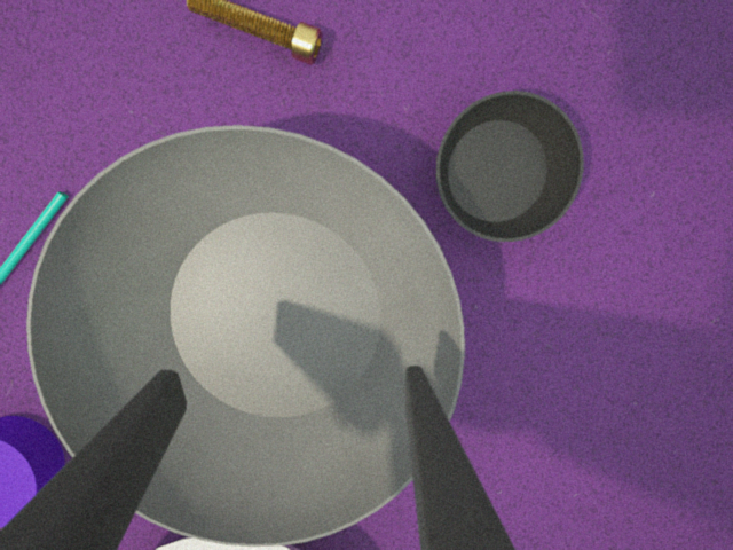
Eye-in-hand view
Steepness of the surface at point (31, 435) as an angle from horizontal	90°
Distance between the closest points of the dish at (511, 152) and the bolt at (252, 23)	5.5 cm
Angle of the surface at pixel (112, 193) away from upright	19°
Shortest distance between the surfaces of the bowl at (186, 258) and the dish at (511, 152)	1.9 cm
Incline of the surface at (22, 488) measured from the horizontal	0°
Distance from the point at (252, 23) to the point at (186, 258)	9.0 cm
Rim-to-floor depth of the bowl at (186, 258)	4.1 cm
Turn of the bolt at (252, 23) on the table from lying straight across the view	20°
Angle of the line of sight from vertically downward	9°
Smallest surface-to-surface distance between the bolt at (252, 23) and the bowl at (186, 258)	4.1 cm
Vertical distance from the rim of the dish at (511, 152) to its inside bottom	1.4 cm
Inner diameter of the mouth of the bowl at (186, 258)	13.3 cm
